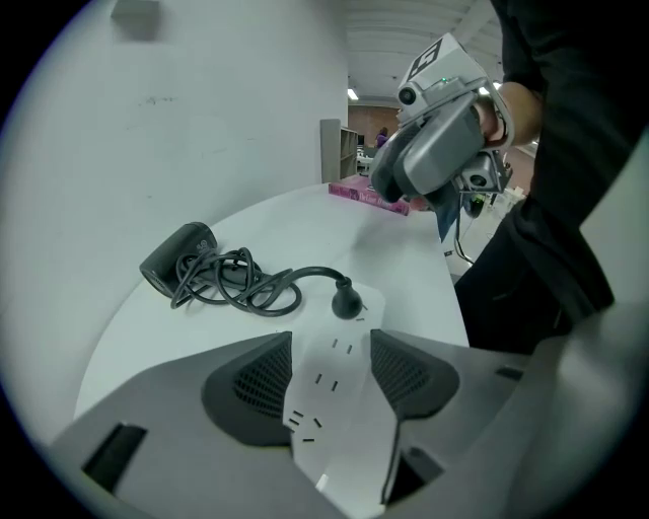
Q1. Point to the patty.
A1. I can't spot any patty.

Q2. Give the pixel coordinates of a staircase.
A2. I don't see any staircase in this image.

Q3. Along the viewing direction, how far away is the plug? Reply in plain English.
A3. The distance between the lens and the plug is 12.9 cm.

